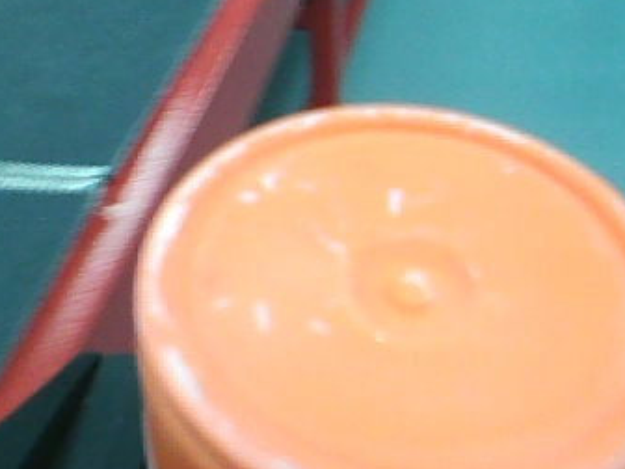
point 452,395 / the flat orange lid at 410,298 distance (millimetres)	11
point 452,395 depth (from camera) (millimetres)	78
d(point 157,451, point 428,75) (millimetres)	2560
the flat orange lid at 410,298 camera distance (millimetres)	85
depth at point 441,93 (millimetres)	2444
